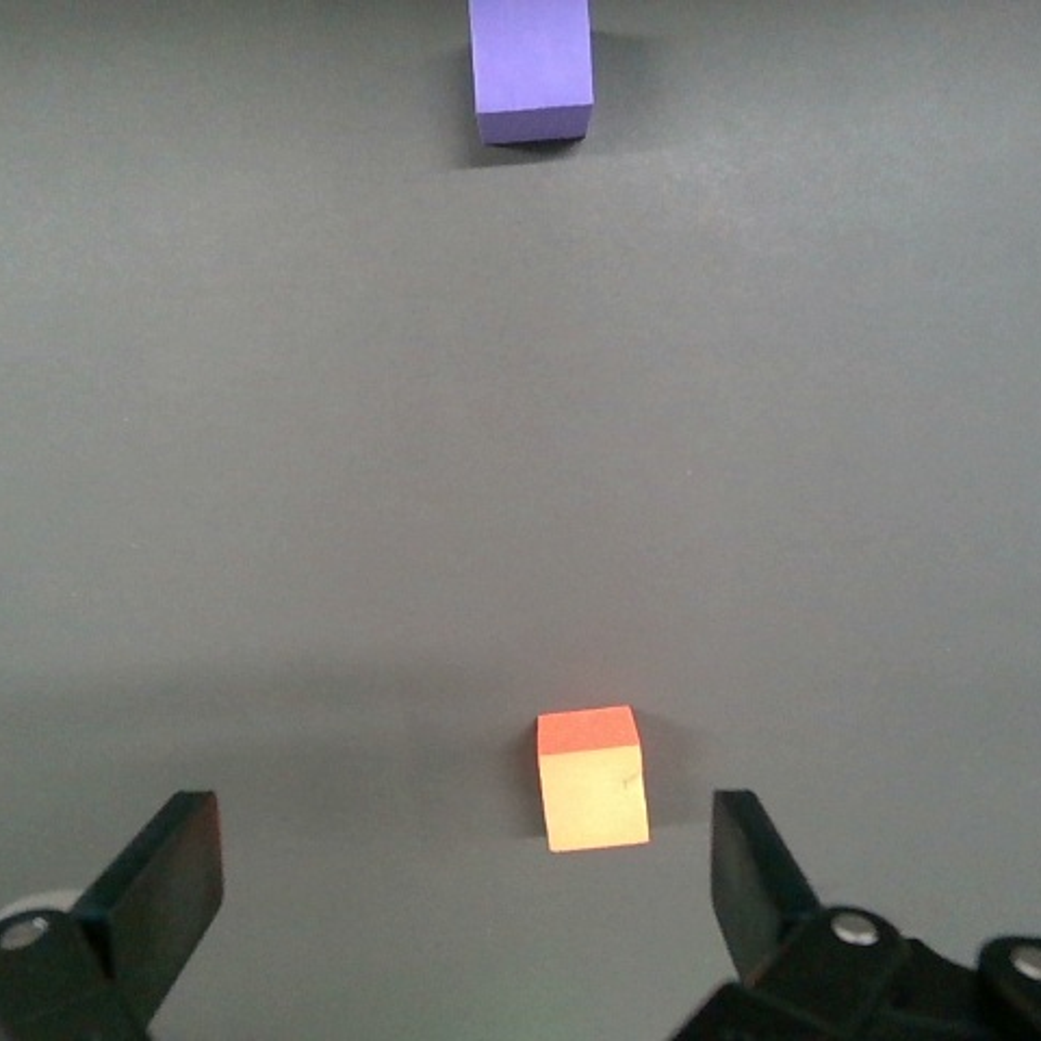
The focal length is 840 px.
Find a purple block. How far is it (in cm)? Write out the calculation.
Pixel: (534, 81)
Edges: (473, 73), (590, 65)
Apparent size = √((590 - 473)² + (73 - 65)²) = 117 px
True size ≈ 6.0 cm
Distance from the camera = focal length × true size / apparent size = 840 × 6.0 / 117 = 43.1 cm
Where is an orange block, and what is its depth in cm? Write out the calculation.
Pixel: (588, 749)
Edges: (585, 709), (599, 847)
Apparent size = √((599 - 585)² + (847 - 709)²) = 139 px
True size ≈ 8.3 cm
Distance from the camera = focal length × true size / apparent size = 840 × 8.3 / 139 = 50.2 cm
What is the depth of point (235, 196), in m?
0.50
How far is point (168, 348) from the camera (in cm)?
51.9
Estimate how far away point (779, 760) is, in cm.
55.0
